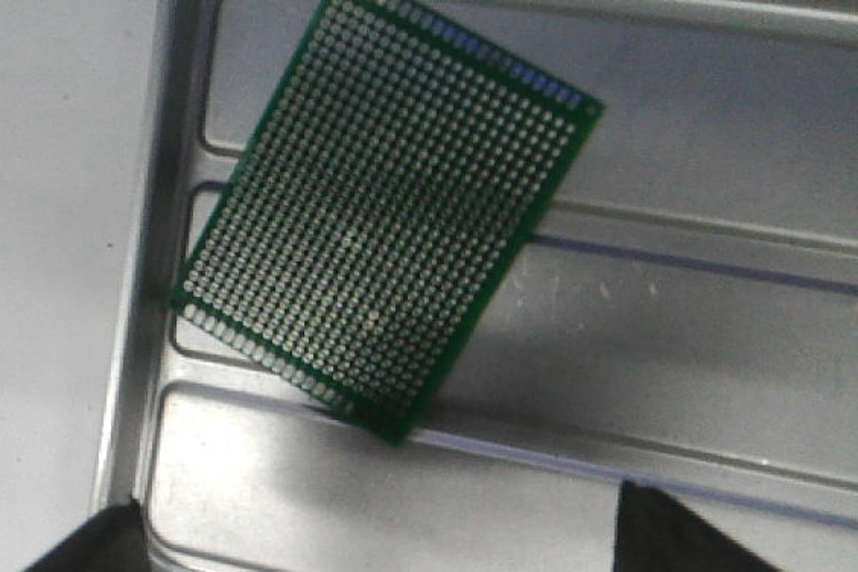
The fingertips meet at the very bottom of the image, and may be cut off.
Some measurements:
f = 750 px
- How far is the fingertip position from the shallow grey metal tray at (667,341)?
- My estimate: 7.5cm.
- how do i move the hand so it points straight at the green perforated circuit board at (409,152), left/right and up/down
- 0.5cm to the right and 5.4cm up should do it.
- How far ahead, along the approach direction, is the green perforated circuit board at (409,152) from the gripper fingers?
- Around 6.1cm forward.
